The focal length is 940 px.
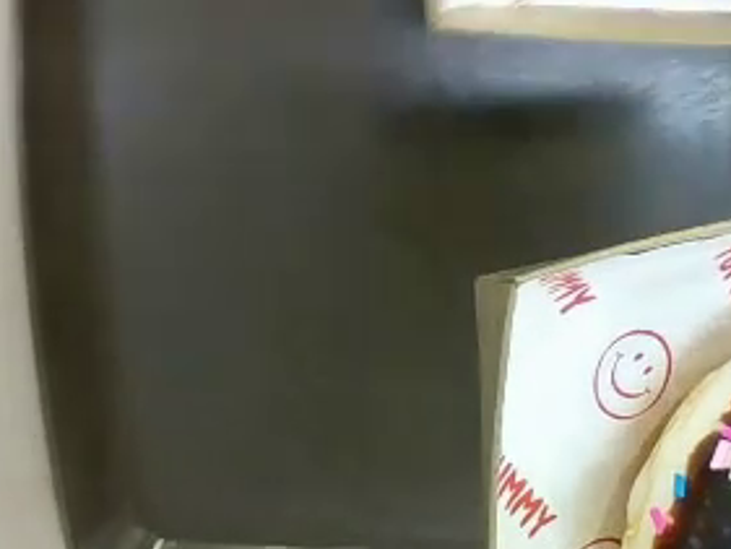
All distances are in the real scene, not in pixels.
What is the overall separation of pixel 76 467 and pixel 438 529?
151 mm

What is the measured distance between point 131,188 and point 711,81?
0.221 metres

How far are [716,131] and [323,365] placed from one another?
17.5 cm

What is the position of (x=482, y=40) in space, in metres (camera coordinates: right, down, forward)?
(0.041, -0.085, 0.332)

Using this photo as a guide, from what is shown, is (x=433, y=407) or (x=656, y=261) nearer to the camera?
(x=656, y=261)

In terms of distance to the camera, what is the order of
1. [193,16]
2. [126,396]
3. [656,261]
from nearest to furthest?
1. [656,261]
2. [193,16]
3. [126,396]

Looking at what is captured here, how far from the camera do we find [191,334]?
36.5cm

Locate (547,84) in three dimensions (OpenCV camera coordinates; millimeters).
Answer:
(65, -70, 334)

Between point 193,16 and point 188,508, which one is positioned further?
point 188,508

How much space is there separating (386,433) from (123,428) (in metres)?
0.108

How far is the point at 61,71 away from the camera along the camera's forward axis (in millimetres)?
340

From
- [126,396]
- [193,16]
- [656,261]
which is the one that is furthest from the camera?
[126,396]

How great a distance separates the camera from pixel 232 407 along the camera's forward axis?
37.1cm

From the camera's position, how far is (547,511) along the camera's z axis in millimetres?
149

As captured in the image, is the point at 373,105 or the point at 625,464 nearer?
the point at 625,464

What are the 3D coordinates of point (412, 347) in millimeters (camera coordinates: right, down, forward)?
(18, 28, 361)

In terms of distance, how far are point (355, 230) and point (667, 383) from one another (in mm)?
211

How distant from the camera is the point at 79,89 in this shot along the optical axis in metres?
0.344

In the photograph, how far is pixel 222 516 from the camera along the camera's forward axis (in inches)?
15.10

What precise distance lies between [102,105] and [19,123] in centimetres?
3.3

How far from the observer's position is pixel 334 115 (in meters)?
0.342

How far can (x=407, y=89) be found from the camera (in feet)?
1.110

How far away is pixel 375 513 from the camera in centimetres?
37.9
